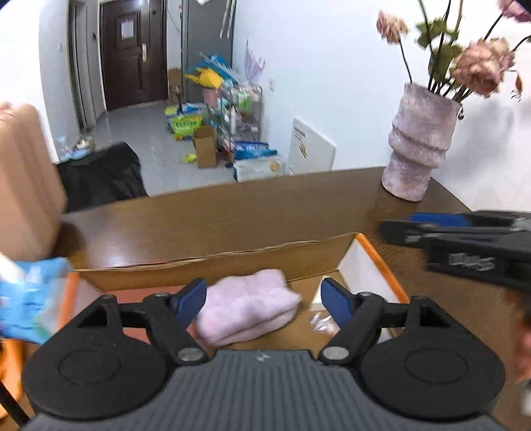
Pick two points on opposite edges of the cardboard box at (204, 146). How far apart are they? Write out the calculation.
True size ≈ 16.7 cm
Endpoints: (194, 147), (215, 146)
Apparent size = sqrt((215 - 194)^2 + (147 - 146)^2) = 21 px
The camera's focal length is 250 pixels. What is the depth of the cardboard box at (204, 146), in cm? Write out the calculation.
Distance = focal length * true size / apparent size = 250 * 16.7 / 21 = 198.8 cm
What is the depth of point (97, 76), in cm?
284.6
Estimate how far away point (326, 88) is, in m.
1.012
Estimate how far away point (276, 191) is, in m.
0.458
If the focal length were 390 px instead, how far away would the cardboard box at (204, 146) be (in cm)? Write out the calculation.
Distance = focal length * true size / apparent size = 390 * 16.7 / 21 = 310.1 cm
